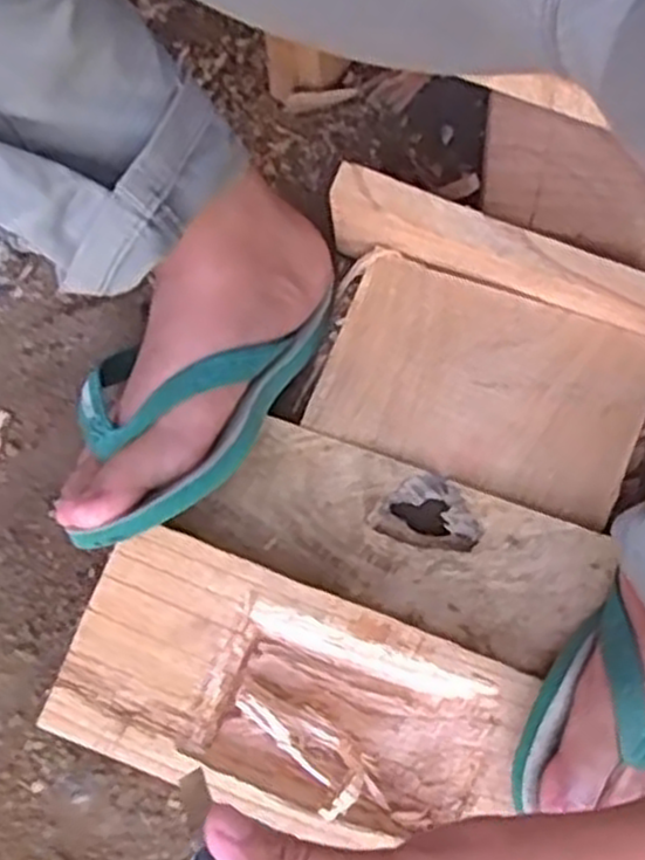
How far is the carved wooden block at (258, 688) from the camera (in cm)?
46.2
